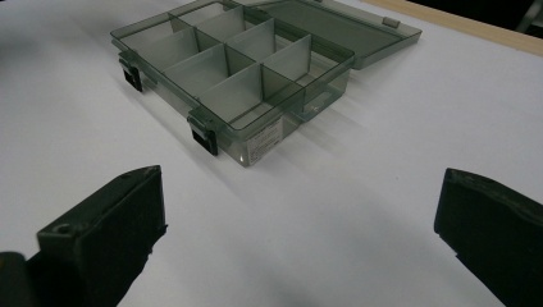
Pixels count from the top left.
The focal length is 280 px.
The point at (398, 90) appears at a camera distance of 0.265 m.
distance from the point at (427, 174) to the point at (264, 118) is roughly 0.124 m
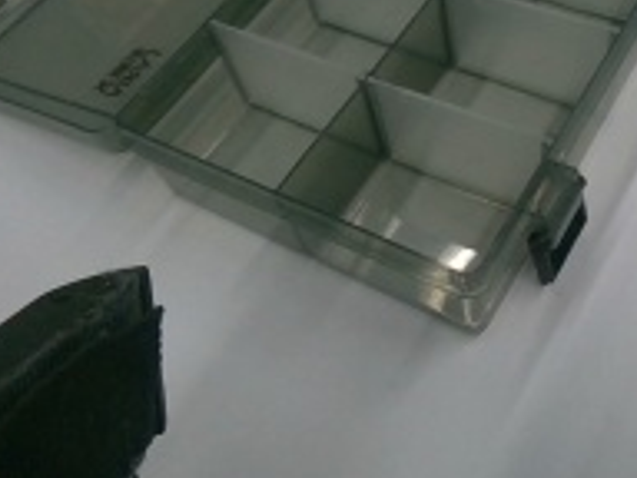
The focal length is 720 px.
The point at (373, 170) appears at a camera distance of 0.253 m.
distance from the point at (423, 443) to the point at (220, 336) is roughly 0.075 m
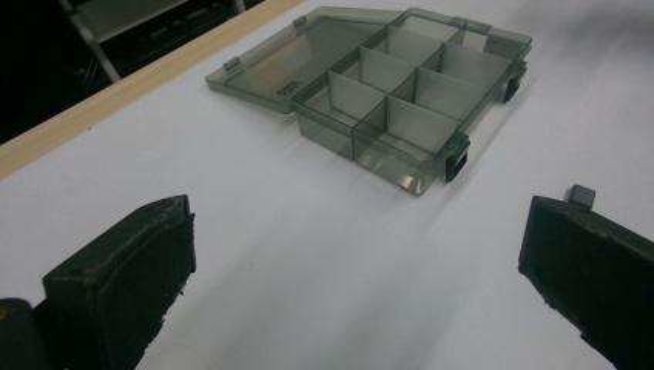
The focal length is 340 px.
The point at (256, 50) appears at a camera distance of 0.408 m.
distance from the point at (173, 245) to the point at (599, 316) is roughly 0.092 m
